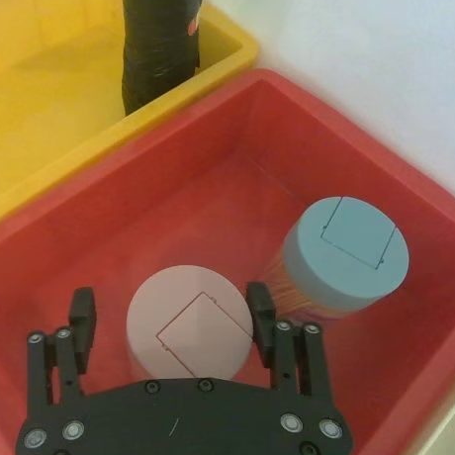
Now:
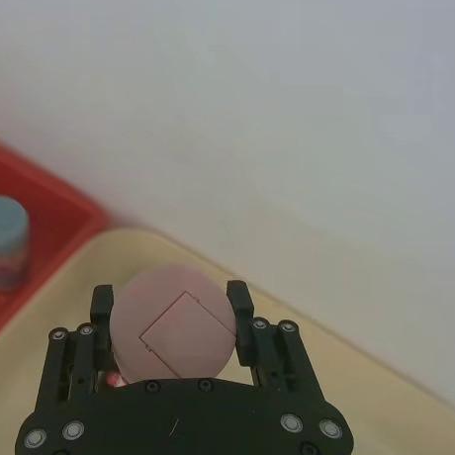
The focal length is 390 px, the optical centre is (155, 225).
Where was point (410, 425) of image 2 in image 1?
out of view
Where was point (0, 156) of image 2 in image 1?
[326, 122]
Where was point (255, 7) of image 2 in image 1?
out of view
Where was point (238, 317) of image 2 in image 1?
on the gripper
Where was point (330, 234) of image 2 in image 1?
out of view
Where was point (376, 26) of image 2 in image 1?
out of view
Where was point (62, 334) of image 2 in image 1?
on the gripper
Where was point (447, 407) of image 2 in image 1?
out of view
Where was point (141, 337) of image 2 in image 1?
moved
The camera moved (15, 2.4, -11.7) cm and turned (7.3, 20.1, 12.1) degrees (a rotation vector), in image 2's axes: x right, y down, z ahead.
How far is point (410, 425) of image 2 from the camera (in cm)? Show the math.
Same point in image 1: out of view, so can't triangulate
Estimated depth ≈ 31.8 cm
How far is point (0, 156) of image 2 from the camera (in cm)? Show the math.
Same point in image 1: (326, 122)
Lens distortion: small
With the camera's turn undone = (326, 122) rotated by (-7.3, -20.1, -12.1) degrees = (160, 163)
Shift in x = 160 − 0 = 160 px
Pixels from centre = 160 − 155 = 5 px
Depth = (focal length × move right − pixels from centre × move ahead) ÷ shift = (390 × 15 − 5 × (-11.7)) ÷ 160 = (5850 − (-58.5)) ÷ 160 = 5908.5 ÷ 160 = 36.9 cm
